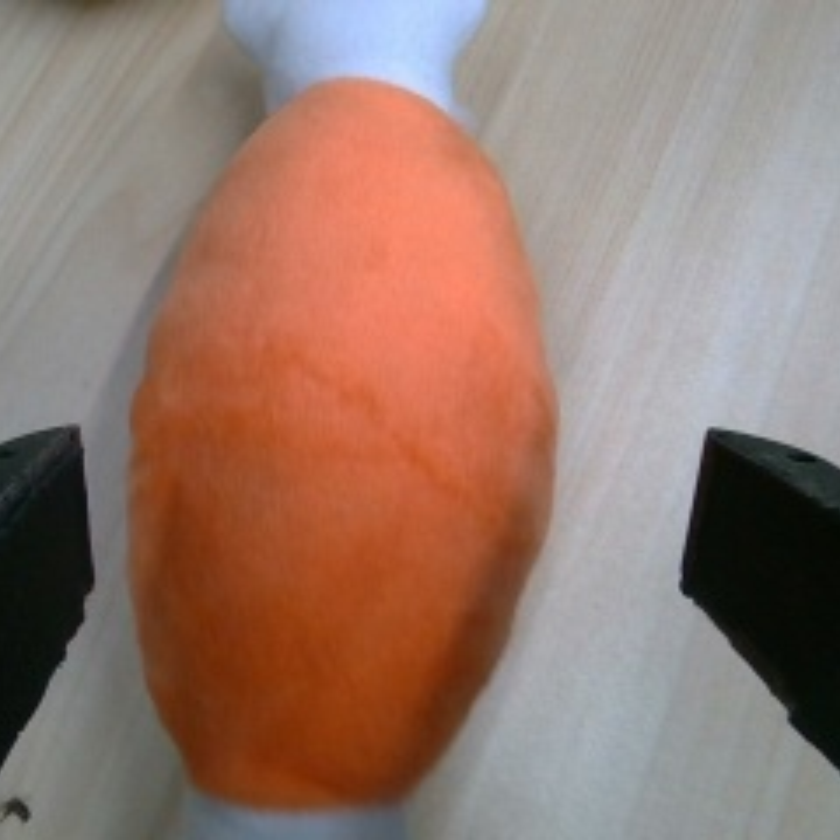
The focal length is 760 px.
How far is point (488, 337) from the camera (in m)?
0.122
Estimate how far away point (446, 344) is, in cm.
11.9
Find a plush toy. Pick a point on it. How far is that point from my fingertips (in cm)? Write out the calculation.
Where the fingertips would meet: at (387, 470), depth ≈ 11.4 cm
Plush toy: at (344, 411), depth ≈ 11.4 cm
Ahead = object depth − fingertip depth = 11.4 − 11.4 = 0.0 cm
Right of the fingertips ≈ -0.6 cm
Down from the fingertips ≈ -0.9 cm
Distance = √(ahead² + right² + down²) = √(0.0² + (-0.6)² + (-0.9)²) = 1.1 cm
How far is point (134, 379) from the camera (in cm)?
16.9
